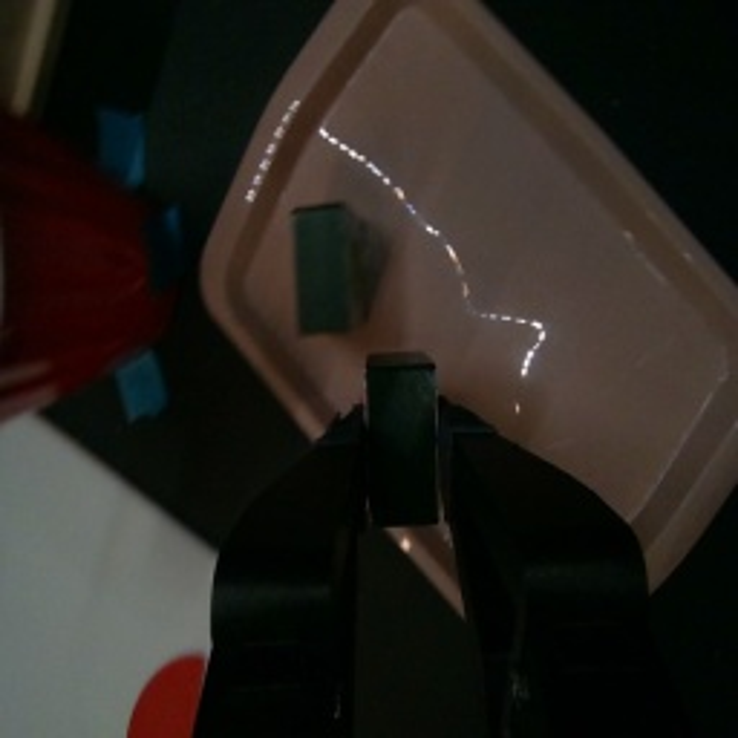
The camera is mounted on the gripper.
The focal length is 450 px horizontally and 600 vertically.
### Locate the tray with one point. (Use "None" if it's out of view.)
<575, 263>

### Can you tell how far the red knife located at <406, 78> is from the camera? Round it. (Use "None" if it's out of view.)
None

